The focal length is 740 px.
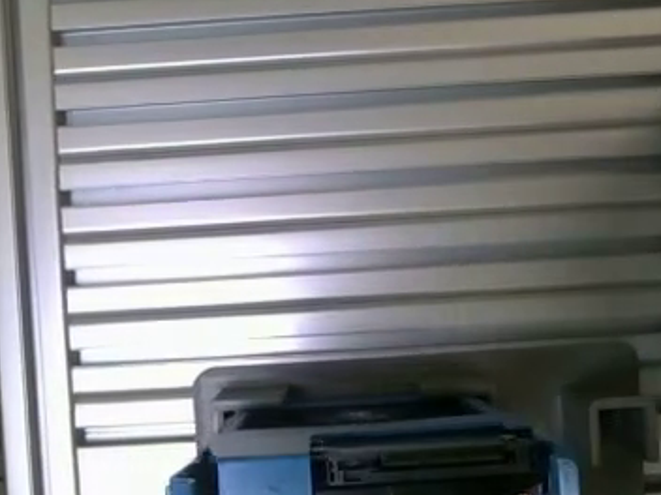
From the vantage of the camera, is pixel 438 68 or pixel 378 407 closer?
pixel 378 407

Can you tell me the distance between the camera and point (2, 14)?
373 millimetres

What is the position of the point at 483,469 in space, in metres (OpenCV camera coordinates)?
(0.044, 0.064, 0.209)

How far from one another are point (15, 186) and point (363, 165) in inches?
6.86

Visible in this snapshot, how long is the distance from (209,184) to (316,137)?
0.058m

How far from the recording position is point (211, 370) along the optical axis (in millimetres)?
359

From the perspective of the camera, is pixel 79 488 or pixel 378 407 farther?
pixel 79 488

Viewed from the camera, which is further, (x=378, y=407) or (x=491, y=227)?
(x=491, y=227)

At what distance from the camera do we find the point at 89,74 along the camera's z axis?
14.69 inches

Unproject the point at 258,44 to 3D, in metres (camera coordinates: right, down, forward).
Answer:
(-0.036, -0.100, 0.372)

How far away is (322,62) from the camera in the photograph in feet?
1.217

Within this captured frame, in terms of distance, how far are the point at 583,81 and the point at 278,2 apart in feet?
0.506

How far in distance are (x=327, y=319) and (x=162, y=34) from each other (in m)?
0.164

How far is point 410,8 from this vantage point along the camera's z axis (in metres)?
0.372

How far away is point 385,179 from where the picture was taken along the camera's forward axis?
36.7 centimetres

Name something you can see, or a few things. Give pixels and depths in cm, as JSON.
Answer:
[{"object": "disk", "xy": [421, 452], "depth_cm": 21.2}]

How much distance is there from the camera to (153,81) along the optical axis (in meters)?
0.372

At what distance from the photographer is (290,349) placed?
36.3 cm
